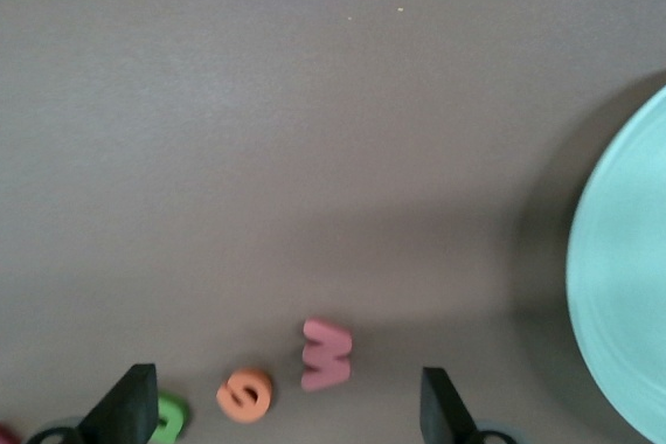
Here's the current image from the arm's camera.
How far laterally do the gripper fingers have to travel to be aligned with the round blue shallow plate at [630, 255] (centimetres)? right: 15.8 centimetres
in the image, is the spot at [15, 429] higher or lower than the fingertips lower
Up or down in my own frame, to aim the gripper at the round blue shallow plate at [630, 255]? up
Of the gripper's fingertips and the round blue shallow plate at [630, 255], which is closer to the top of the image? the round blue shallow plate at [630, 255]
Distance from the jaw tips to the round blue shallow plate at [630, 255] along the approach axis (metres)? about 0.052 metres
